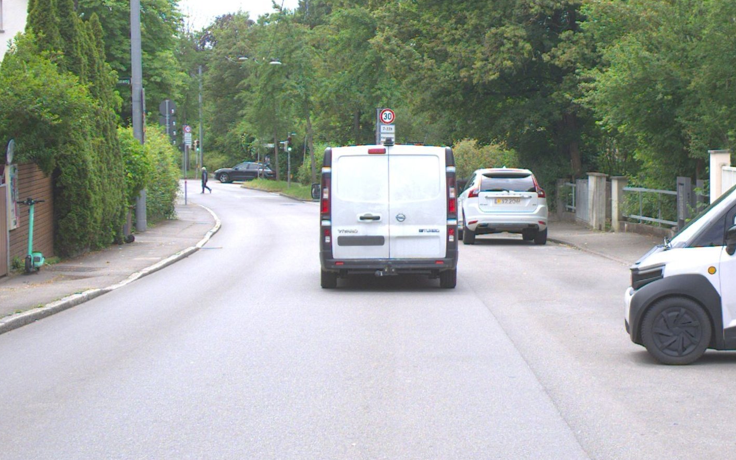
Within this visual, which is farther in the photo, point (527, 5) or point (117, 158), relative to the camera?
point (527, 5)

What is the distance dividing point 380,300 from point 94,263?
34.5 feet

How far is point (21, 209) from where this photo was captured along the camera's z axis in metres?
27.8

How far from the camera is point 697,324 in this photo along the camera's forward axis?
46.5 ft

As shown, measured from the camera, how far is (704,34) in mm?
37141

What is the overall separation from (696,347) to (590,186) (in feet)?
122

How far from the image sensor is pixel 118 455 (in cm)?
993

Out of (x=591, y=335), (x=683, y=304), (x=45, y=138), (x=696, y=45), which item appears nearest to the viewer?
(x=683, y=304)

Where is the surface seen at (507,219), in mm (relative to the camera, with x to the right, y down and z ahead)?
(3022, -230, 38572)

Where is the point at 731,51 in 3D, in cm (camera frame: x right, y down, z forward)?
(712, -347, 3484)

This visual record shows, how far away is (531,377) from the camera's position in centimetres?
1373

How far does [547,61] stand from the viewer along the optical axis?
51147mm

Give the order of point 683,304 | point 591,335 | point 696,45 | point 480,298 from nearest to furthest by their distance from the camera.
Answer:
point 683,304, point 591,335, point 480,298, point 696,45

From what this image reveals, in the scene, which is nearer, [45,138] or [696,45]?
[45,138]

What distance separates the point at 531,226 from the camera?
38.8 meters

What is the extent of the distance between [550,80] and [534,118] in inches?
67.1

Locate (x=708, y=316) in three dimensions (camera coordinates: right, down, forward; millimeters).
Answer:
(2707, 684, 14161)

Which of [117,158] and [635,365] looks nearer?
[635,365]

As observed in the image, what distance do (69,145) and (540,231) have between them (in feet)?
40.9

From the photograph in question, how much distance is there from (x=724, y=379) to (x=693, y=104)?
2425cm

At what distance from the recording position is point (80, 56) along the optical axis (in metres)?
30.8

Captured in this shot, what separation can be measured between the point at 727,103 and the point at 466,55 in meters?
16.9

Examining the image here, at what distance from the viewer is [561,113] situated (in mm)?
50324
